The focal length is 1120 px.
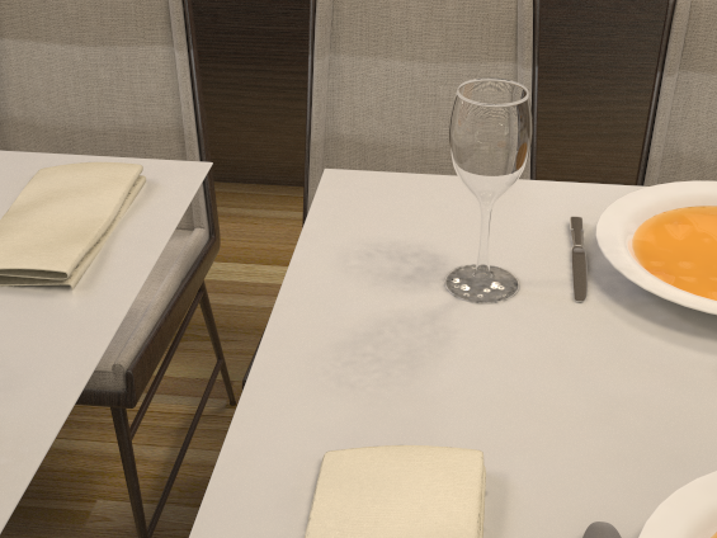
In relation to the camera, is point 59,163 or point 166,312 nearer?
point 59,163

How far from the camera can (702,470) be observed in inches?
38.5

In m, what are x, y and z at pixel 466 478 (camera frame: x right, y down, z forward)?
(0.09, 0.17, 0.94)

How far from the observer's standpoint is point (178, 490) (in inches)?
82.2

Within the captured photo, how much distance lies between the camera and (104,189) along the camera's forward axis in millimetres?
1405

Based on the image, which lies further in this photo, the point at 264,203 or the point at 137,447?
the point at 264,203

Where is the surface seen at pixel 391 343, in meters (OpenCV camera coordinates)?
(0.03, 0.08, 1.15)

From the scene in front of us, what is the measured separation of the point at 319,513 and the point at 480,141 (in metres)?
0.41

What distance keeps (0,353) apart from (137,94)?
0.84 meters

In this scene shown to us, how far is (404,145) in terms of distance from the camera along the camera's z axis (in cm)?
186

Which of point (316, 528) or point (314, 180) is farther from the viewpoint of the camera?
point (314, 180)

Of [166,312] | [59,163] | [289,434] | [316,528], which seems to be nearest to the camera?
[316,528]

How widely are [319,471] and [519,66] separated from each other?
0.99 meters

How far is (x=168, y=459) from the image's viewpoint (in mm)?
2162

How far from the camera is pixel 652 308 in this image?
1.20m

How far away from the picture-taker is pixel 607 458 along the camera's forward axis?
0.99 metres

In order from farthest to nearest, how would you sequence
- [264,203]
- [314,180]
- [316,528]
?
1. [264,203]
2. [314,180]
3. [316,528]

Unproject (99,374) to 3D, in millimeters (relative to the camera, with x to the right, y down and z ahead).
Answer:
(-362, 148, 1601)

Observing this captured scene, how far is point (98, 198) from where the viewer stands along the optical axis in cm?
139

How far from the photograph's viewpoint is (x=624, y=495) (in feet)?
3.12

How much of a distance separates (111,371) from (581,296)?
2.33 feet

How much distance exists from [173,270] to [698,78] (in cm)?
90

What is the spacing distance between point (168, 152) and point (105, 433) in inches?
24.5
